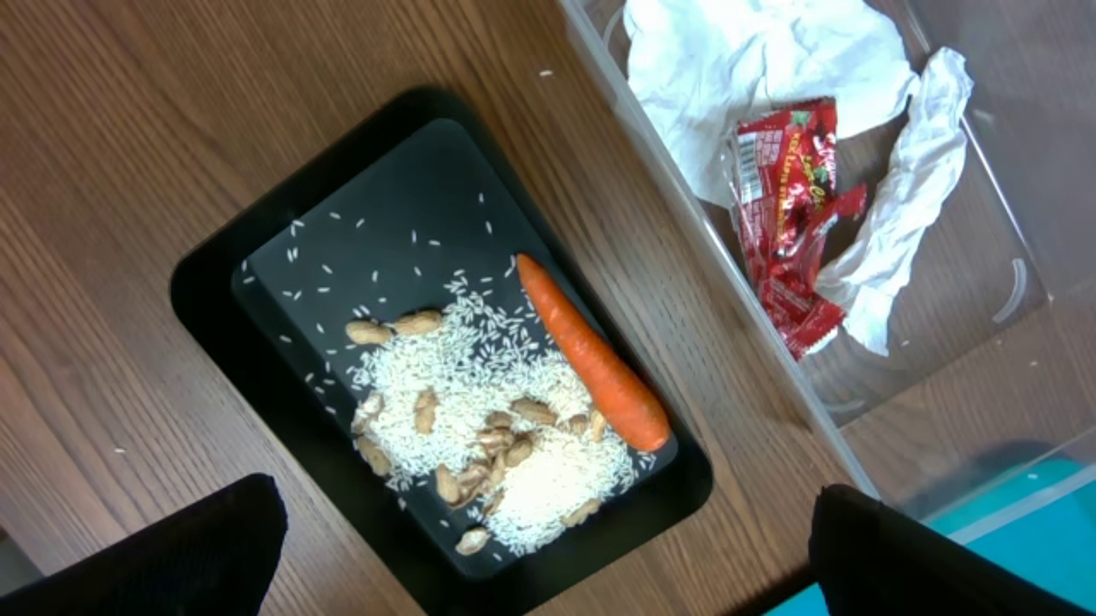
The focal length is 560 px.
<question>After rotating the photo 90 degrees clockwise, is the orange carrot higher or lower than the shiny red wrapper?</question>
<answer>Higher.</answer>
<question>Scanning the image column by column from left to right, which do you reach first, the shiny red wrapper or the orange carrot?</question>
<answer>The orange carrot.</answer>
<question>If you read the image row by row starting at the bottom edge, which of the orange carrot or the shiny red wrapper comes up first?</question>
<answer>The orange carrot.</answer>
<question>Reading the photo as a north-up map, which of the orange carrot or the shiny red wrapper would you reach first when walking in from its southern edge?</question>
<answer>The orange carrot.</answer>
